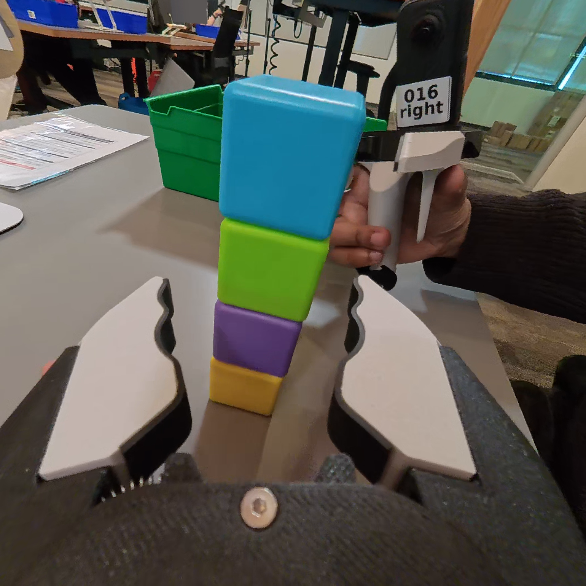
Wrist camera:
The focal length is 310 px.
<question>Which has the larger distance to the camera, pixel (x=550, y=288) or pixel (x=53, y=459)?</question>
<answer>Looks like pixel (x=550, y=288).</answer>
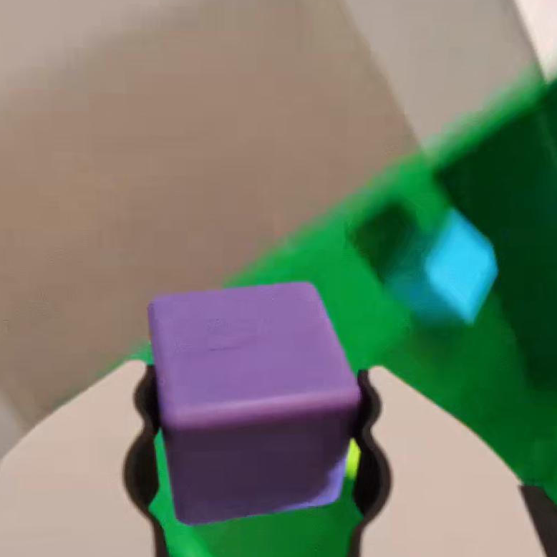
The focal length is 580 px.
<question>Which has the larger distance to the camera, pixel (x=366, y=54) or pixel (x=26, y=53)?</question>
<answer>Looks like pixel (x=366, y=54).</answer>
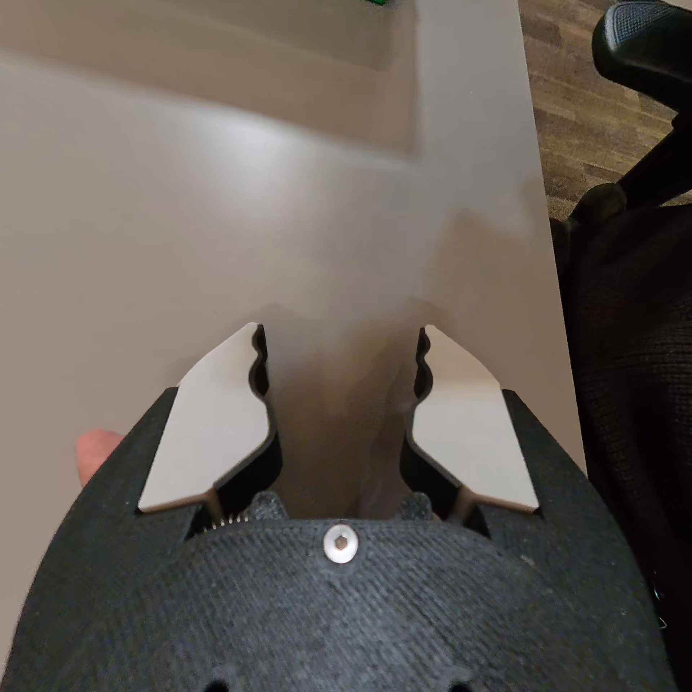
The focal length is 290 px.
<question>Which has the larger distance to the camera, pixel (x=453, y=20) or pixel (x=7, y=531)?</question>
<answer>Looks like pixel (x=453, y=20).</answer>
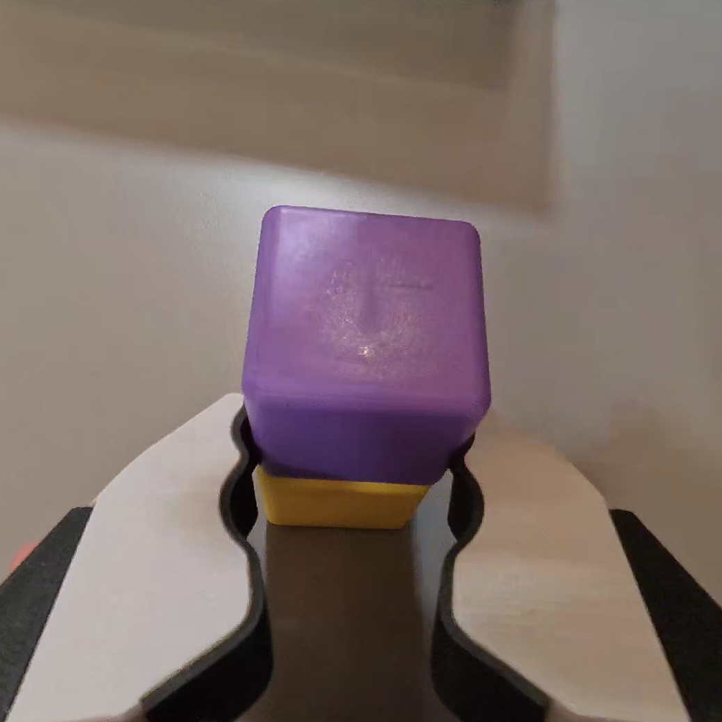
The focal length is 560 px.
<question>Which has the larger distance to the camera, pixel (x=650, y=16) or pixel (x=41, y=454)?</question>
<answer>Looks like pixel (x=650, y=16).</answer>
